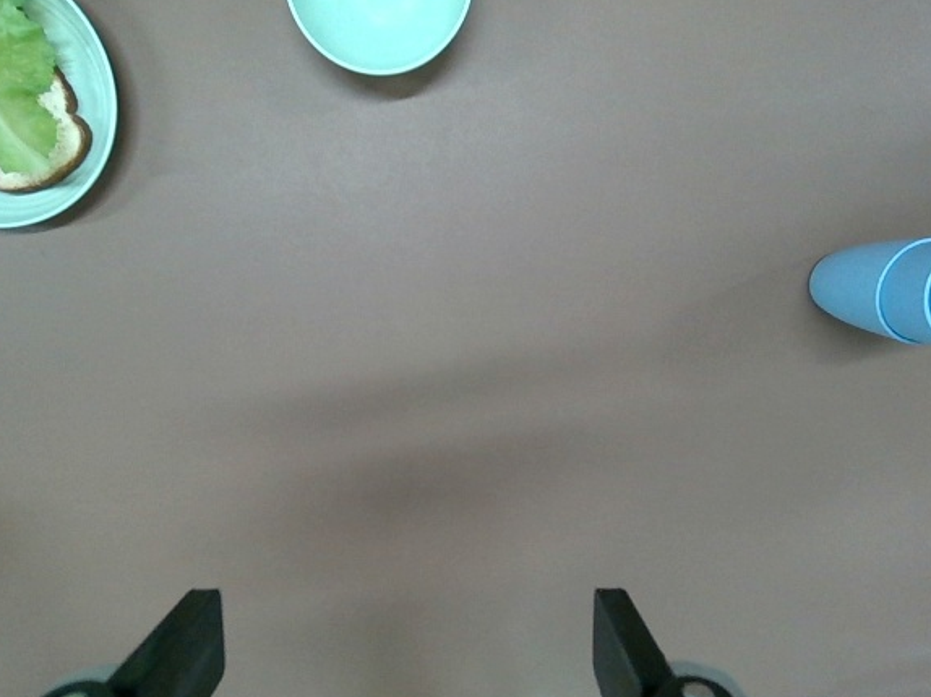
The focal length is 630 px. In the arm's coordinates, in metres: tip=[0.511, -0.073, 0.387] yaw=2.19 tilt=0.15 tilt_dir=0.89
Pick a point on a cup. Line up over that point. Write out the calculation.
Cup: at (922, 292)
Going straight down, the gripper lands at: (418, 332)
Gap right in the picture ≈ 0.341 m
Gap up in the picture ≈ 0.043 m
Picture right, in the arm's axes = (cos(yaw), sin(yaw)) = (cos(2.19), sin(2.19)) = (-0.580, 0.814)
Picture up, in the arm's axes = (-sin(yaw), cos(yaw)) = (-0.814, -0.580)
Move = gap right × picture right + gap up × picture up = 0.341 × (-0.580, 0.814) + 0.043 × (-0.814, -0.580) = (-0.233, 0.253) m
New position = tip + move = (0.511, -0.073) + (-0.233, 0.253) = (0.278, 0.180) m
Length of the move = √((-0.233)² + 0.253²) = 0.344 m
Lined up before the move (within 0.02 m)? 0.344 ≥ 0.02, so no
